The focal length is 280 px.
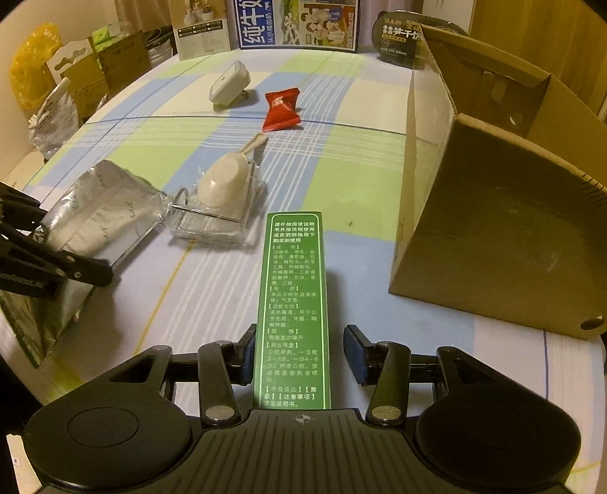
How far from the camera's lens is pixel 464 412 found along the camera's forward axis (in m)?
0.052

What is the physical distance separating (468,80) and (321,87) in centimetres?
22.4

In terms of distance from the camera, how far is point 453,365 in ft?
0.244

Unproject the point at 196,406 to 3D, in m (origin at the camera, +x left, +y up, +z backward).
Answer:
(0.063, -0.085, -0.145)

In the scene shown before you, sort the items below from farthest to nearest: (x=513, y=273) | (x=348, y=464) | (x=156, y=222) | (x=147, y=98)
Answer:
(x=147, y=98), (x=156, y=222), (x=513, y=273), (x=348, y=464)

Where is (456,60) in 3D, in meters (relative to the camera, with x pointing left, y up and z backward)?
(-0.211, 0.275, -0.271)

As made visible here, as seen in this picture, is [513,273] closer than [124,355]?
Yes

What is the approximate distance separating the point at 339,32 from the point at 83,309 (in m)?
0.654

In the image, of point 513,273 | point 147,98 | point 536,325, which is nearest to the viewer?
point 513,273

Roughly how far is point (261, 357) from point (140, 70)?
155.7 centimetres

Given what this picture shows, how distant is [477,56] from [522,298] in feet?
1.094

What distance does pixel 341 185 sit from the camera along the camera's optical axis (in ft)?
0.826

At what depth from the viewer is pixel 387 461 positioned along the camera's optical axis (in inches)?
1.68

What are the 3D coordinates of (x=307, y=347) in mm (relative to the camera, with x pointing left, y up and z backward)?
(-2, -31, -101)

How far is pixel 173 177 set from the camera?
26.8 centimetres

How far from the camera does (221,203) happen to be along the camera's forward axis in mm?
195

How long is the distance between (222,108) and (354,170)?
0.229 m

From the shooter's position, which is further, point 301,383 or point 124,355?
point 124,355

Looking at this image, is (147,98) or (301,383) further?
(147,98)

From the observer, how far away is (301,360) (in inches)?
3.87

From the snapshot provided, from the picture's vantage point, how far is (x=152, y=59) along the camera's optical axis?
1.062m

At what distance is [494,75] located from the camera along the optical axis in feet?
0.859

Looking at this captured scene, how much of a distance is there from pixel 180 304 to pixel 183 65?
2.012 feet
